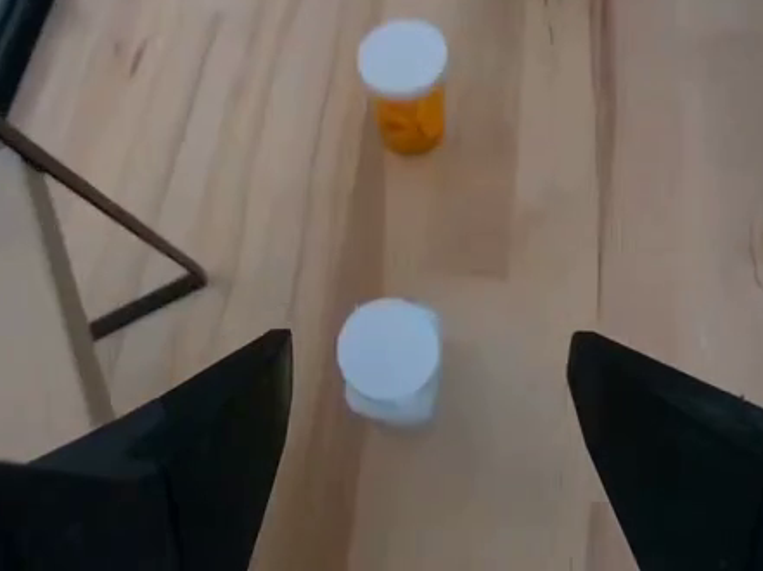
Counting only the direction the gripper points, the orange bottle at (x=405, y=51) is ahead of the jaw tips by 197 millimeters.
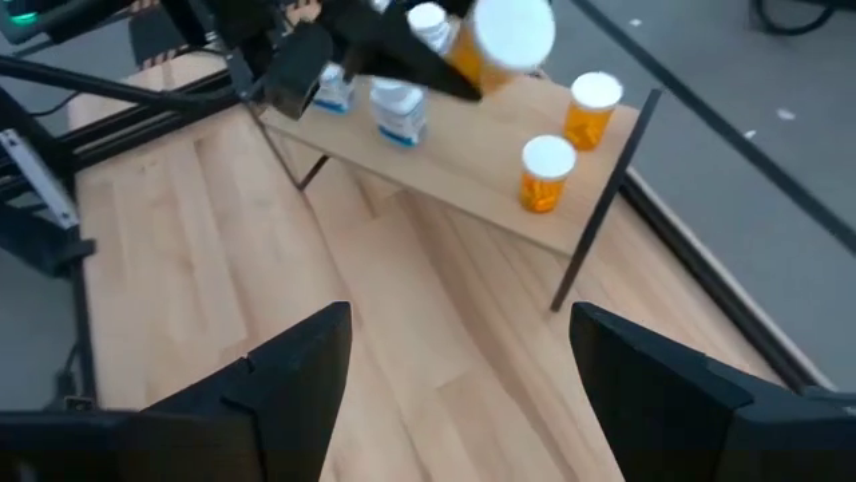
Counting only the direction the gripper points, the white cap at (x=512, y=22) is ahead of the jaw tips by 146 millimeters.
